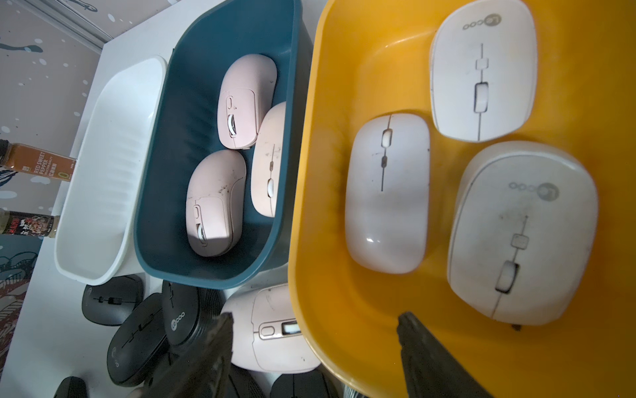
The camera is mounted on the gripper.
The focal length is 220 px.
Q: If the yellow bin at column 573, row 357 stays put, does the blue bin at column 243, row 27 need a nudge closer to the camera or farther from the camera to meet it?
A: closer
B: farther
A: A: closer
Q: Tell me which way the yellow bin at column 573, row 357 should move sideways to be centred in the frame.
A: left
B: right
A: A: left
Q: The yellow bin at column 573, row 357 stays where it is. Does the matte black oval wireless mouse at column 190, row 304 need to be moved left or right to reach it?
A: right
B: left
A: A: right
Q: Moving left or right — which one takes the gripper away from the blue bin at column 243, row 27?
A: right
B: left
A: A: right
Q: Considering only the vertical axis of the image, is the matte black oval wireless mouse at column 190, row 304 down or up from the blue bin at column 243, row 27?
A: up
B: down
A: B: down
